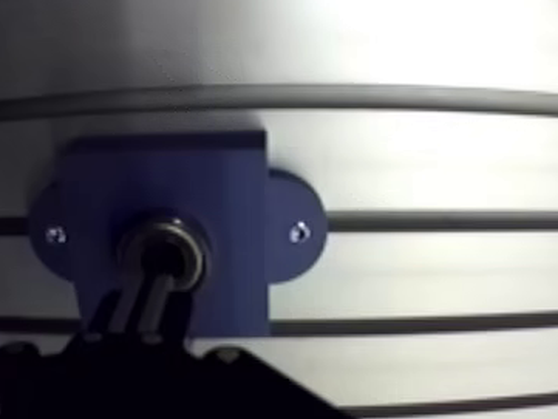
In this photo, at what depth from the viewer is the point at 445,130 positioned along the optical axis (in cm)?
22.1

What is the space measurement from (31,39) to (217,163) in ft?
0.29

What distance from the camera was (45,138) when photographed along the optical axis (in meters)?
0.22

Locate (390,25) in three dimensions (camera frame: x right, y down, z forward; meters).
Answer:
(0.040, -0.067, 0.206)

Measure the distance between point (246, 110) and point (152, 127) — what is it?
0.04m

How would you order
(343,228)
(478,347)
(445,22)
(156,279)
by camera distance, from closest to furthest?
(156,279) < (445,22) < (343,228) < (478,347)

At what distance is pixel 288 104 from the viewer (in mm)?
221

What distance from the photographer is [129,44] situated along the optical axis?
20.6 cm

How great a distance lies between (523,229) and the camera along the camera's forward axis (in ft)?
0.78

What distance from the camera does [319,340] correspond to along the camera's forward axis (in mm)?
256

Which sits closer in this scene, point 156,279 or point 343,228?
point 156,279

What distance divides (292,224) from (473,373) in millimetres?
121

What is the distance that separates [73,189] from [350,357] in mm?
141

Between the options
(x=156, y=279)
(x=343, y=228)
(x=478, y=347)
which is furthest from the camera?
(x=478, y=347)

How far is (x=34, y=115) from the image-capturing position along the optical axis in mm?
221

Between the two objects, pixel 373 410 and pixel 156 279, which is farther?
pixel 373 410

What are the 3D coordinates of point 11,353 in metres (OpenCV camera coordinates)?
(-0.062, 0.033, 0.124)

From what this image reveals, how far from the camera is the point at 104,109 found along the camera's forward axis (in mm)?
221

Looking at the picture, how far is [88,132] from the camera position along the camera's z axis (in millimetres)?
219

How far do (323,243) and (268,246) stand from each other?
2.2 cm

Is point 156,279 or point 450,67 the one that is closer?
point 156,279

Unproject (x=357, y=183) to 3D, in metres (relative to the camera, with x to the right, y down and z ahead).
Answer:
(0.030, -0.010, 0.229)

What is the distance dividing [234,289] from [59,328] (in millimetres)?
97
